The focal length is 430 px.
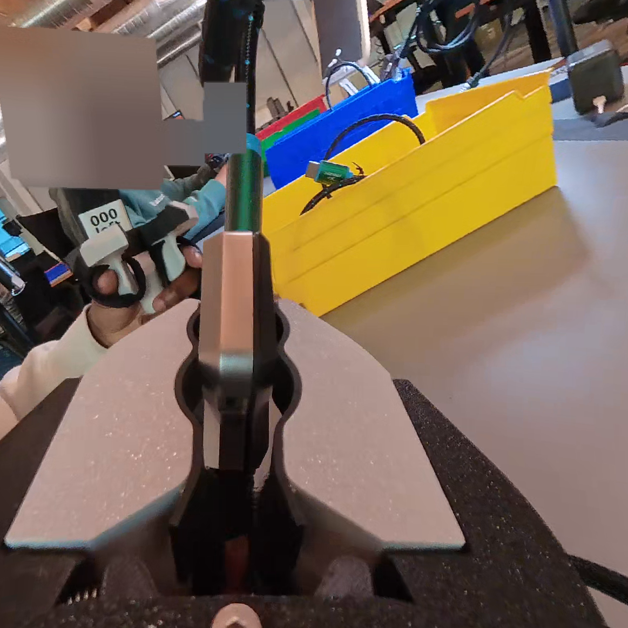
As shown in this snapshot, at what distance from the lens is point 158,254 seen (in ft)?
1.045

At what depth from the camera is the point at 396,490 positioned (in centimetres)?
7.3

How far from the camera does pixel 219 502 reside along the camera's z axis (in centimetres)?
10.3

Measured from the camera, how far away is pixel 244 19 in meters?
0.099

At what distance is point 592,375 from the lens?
9.83 inches

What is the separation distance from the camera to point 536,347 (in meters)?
0.284

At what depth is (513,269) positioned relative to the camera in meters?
0.369

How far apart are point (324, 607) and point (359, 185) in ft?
1.243

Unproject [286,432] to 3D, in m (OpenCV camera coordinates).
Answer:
(-0.006, 0.022, 0.080)

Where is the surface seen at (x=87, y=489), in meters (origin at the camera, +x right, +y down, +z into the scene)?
(-0.037, 0.028, 0.064)

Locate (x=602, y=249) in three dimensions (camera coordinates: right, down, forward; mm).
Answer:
(195, -44, 345)

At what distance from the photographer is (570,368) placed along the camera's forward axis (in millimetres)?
259

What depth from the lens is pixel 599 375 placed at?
0.249 metres
